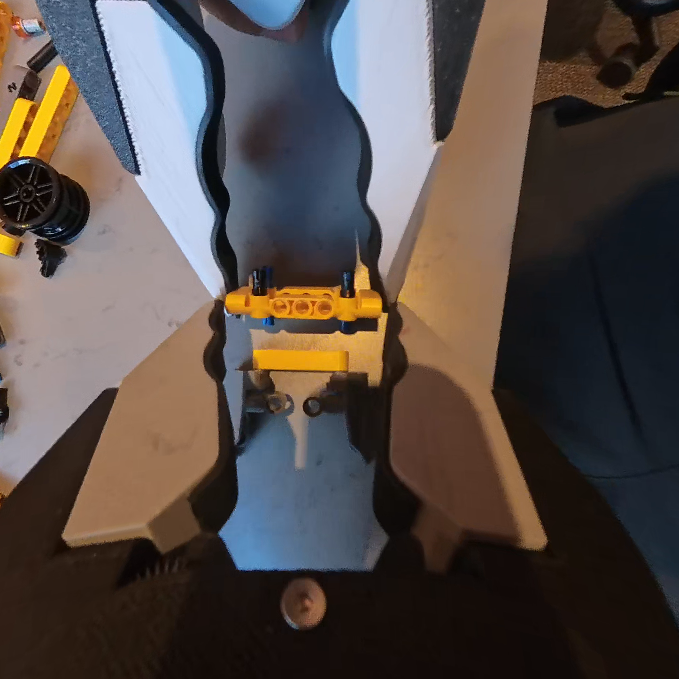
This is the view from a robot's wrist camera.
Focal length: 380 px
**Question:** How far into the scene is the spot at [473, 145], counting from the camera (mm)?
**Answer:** 162 millimetres

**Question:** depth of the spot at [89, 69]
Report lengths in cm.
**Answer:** 9.3 centimetres

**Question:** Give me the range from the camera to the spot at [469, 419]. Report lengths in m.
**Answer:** 0.085 metres

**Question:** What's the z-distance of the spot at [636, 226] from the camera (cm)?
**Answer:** 25.1 centimetres

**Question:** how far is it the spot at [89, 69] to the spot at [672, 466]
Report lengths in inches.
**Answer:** 13.6 inches

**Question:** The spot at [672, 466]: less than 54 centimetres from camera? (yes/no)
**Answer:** Yes

